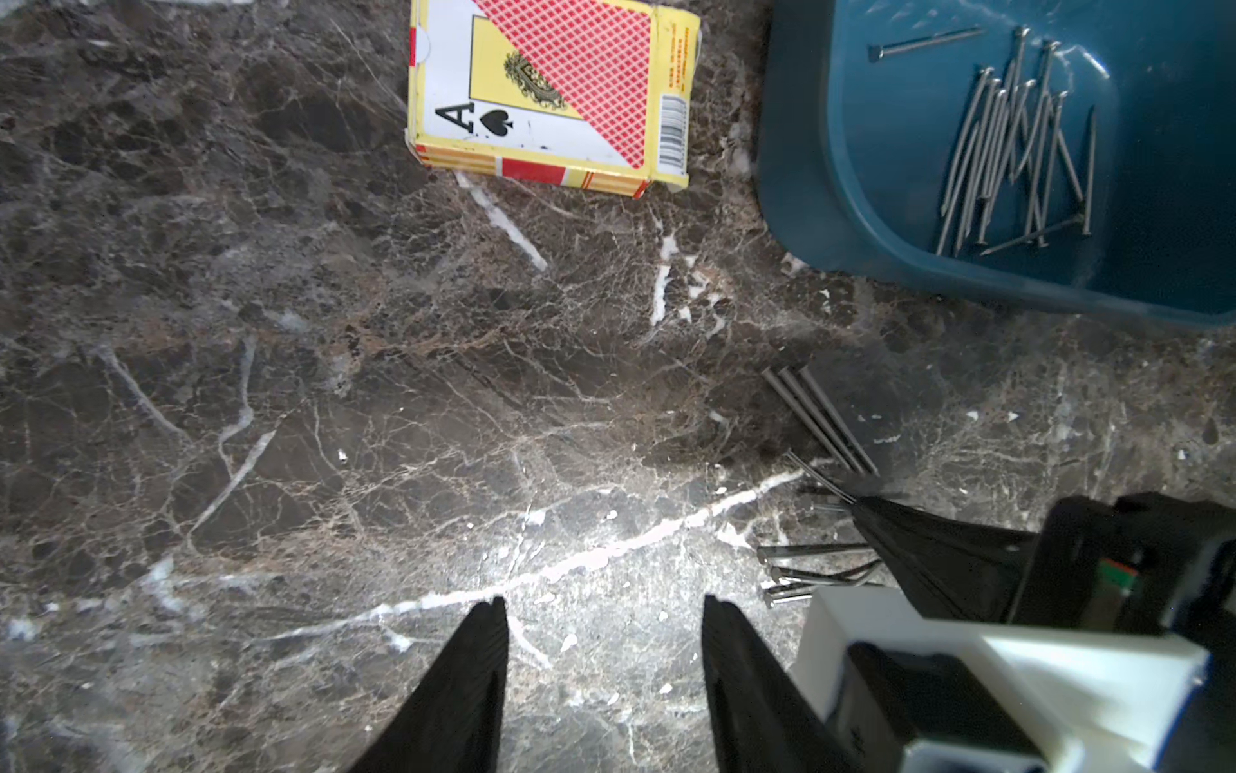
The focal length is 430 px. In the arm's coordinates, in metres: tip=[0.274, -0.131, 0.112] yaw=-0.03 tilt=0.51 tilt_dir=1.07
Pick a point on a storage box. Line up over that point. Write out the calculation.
Storage box: pixel (824, 134)
Spot straight below the gripper: (552, 495)
Offset right in the picture ≈ 0.080 m
Offset up in the picture ≈ 0.122 m
Picture right, in the arm's axes = (cos(yaw), sin(yaw)) = (cos(-0.03), sin(-0.03)) = (1.000, -0.030)
Picture up, in the arm's axes = (-sin(yaw), cos(yaw)) = (0.030, 1.000)
Move = offset right × picture right + offset up × picture up = 0.080 × (1.000, -0.030) + 0.122 × (0.030, 1.000) = (0.084, 0.120) m
Goal = tip + move = (0.274, -0.131) + (0.084, 0.120) = (0.358, -0.011) m
Length of the move = √(0.084² + 0.120²) = 0.146 m
Lined up before moving (within 0.02 m)? 0.146 ≥ 0.02, so no
